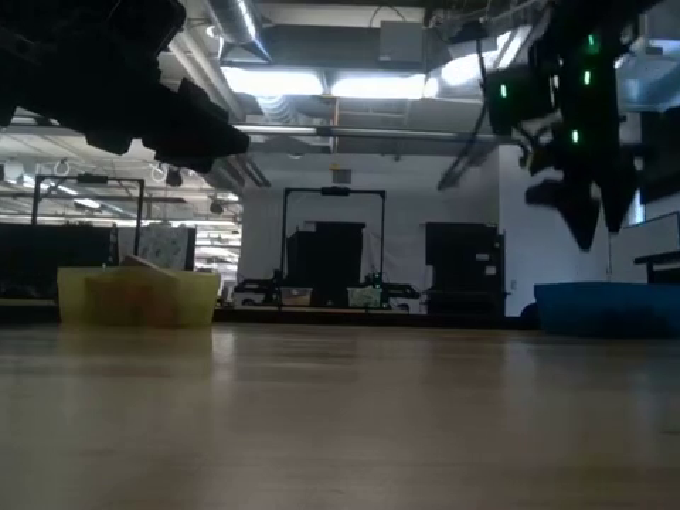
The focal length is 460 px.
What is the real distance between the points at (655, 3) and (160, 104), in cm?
50.3
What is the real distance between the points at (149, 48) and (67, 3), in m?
0.063
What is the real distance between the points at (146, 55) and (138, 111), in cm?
8.5
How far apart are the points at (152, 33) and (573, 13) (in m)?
0.392
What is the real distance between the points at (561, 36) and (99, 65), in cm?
42.2
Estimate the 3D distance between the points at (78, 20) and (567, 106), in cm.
43.8
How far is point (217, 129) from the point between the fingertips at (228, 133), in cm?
2.7
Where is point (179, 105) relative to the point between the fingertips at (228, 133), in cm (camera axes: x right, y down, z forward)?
-2.2, -1.1, -1.7
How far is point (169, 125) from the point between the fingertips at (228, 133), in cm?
3.3
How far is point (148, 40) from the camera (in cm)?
31.3
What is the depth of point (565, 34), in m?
0.470
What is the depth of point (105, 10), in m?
0.279
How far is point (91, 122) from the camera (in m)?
0.259
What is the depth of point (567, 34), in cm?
46.9
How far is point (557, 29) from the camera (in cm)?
46.8
